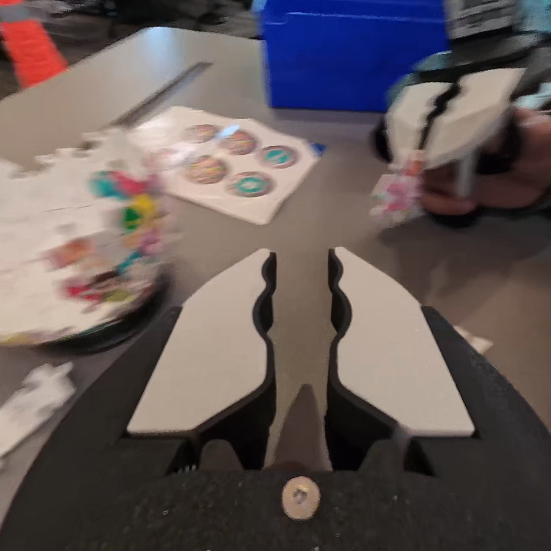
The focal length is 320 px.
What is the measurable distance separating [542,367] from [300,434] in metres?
0.165

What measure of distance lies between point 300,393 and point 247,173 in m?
0.230

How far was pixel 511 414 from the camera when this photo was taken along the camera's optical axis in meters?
0.060

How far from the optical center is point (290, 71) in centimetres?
38.3

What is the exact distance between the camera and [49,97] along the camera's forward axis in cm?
44.2

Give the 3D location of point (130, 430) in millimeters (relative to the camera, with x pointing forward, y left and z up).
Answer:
(65, 27, -30)

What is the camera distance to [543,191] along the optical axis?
0.232m

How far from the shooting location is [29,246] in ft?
0.654

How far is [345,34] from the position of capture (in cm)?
34.3

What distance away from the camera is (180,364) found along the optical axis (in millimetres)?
79

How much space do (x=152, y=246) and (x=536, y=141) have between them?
0.254 m

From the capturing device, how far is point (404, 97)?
0.632 ft

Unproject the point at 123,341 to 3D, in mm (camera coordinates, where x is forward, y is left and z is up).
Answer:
(217, 96, -43)

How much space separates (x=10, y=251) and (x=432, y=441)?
0.227 meters

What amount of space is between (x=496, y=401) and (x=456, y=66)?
8.54 inches

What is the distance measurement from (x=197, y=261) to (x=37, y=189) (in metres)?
0.106

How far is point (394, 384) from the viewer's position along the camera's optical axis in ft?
0.224

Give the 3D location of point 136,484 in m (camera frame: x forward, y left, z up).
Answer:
(0.057, 0.023, -0.035)
